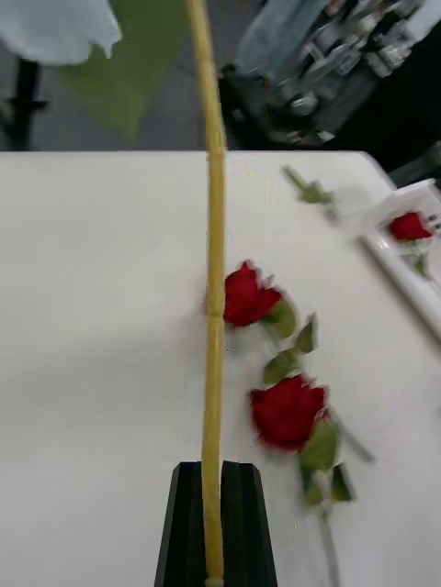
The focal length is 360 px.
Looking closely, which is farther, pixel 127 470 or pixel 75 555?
pixel 127 470

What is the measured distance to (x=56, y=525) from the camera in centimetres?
27.0

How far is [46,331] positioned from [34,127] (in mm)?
1592

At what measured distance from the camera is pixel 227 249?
1.749 feet

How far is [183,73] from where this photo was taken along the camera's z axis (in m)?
2.483

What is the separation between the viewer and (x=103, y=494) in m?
0.295

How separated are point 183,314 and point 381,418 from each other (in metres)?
0.337

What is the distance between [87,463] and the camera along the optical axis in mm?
301

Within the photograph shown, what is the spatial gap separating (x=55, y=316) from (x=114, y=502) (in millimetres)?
175

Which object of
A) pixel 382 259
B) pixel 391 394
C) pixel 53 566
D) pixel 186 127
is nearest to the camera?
pixel 53 566

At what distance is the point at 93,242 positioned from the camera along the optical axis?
415mm

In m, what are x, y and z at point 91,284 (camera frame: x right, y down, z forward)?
(-0.136, -0.010, 0.386)

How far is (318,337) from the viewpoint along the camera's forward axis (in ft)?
1.777

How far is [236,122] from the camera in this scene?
2309 mm

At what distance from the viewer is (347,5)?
6.370 ft

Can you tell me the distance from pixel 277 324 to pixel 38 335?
291 millimetres

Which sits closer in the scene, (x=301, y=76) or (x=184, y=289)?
(x=184, y=289)

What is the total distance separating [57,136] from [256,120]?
46.24 inches

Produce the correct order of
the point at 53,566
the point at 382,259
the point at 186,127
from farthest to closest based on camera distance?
the point at 186,127 > the point at 382,259 > the point at 53,566

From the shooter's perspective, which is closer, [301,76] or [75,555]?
[75,555]

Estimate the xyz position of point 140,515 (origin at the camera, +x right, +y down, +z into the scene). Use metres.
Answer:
(-0.066, 0.188, 0.302)

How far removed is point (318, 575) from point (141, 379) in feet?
0.871

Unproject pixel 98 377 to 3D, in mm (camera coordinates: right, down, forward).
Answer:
(-114, 80, 341)
